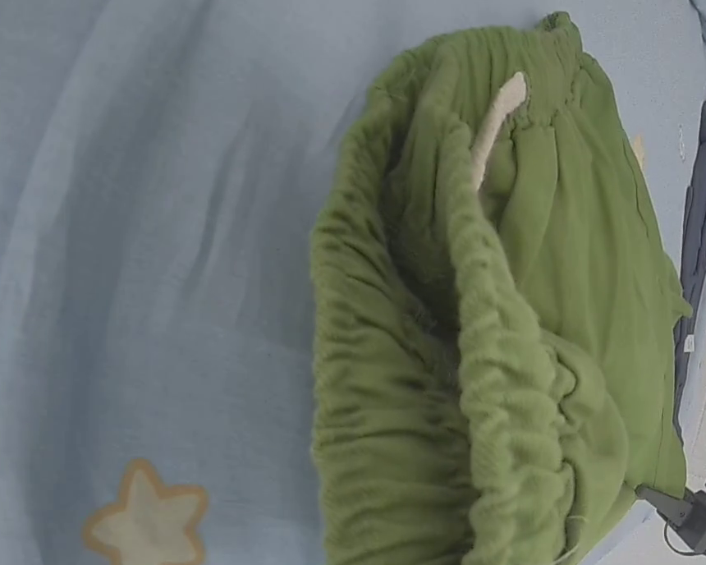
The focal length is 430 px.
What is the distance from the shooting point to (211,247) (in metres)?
0.105

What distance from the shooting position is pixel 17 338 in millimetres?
75

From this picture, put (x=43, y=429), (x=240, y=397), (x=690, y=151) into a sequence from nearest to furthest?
1. (x=43, y=429)
2. (x=240, y=397)
3. (x=690, y=151)

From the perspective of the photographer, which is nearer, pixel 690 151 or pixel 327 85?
pixel 327 85

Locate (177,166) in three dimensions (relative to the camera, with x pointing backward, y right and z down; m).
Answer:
(-0.099, -0.040, -0.028)

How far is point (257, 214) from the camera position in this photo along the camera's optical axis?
11.3 centimetres

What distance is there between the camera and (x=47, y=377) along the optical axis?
0.258ft

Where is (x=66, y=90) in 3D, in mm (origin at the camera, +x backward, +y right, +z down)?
(-82, -59, -44)

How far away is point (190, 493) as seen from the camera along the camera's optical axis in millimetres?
98

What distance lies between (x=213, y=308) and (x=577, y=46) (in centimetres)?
21.5

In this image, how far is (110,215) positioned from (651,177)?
1.468 ft

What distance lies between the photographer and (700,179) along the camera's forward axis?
55.1cm

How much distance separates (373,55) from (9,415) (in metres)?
0.139

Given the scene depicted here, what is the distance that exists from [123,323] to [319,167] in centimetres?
6.7

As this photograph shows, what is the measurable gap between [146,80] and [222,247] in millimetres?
43

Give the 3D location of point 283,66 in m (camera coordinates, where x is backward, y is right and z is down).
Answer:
(-0.116, -0.019, -0.059)

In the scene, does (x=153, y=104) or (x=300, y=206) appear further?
(x=300, y=206)

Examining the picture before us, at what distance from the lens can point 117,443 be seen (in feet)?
0.287

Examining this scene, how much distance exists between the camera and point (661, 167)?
1.295ft

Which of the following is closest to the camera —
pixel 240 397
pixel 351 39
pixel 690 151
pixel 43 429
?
pixel 43 429

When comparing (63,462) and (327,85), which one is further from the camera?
(327,85)

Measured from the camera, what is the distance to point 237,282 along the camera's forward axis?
0.109 m
